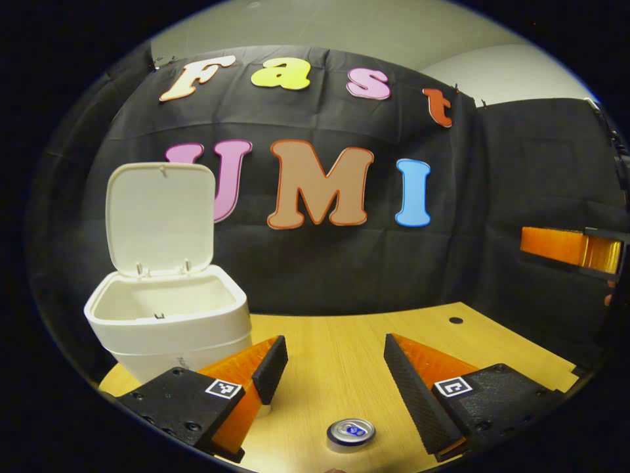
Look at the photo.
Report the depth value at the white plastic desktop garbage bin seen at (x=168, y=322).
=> 0.148m
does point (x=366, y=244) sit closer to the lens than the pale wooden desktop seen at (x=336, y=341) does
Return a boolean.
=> False
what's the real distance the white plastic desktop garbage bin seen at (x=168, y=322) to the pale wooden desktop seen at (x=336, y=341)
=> 0.451m
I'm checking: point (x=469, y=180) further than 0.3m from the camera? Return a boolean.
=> True
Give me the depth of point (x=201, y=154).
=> 0.546m
